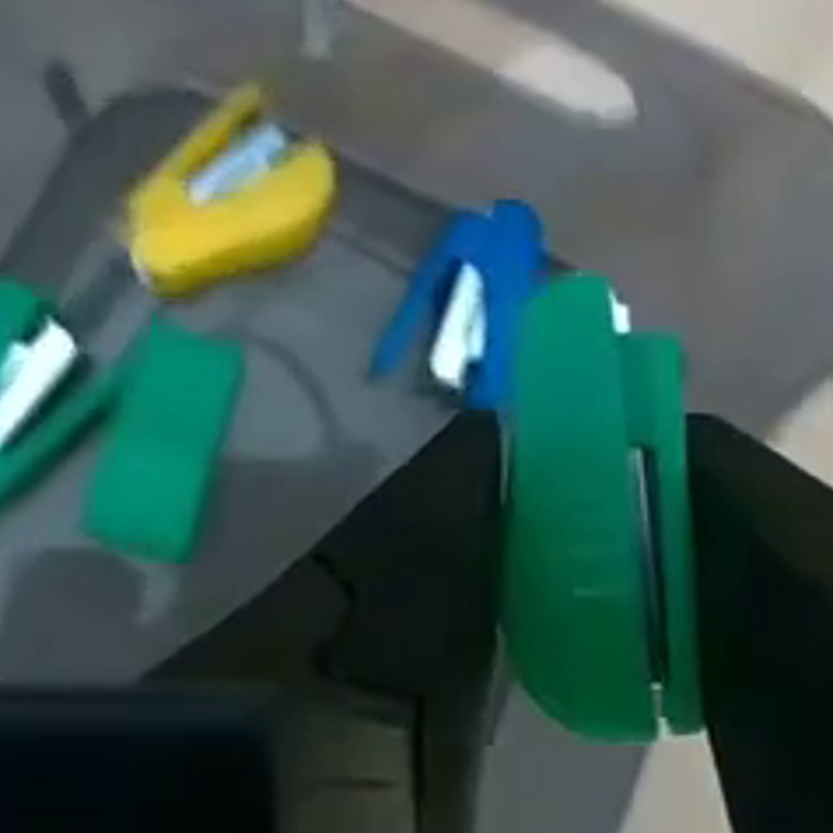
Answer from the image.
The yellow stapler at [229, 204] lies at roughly 0.20 m from the camera.
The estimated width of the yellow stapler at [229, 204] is 0.04 m.
